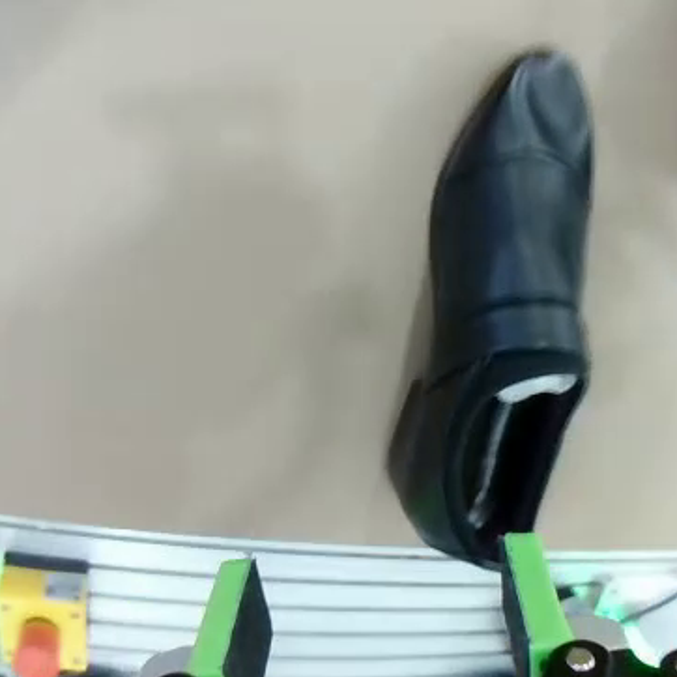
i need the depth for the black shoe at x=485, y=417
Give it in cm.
31.7 centimetres
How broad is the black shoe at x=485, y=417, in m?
0.075 metres
